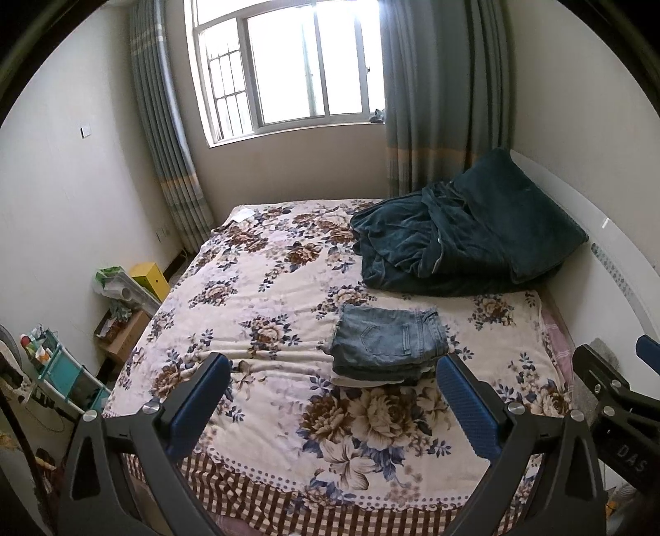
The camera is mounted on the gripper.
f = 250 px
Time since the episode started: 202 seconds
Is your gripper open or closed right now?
Open

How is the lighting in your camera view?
Daylight from the window lights the room well, though the view outside is overexposed.

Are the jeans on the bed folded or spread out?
Folded

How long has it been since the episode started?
202 seconds

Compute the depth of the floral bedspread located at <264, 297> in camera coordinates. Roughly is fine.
0.9 m

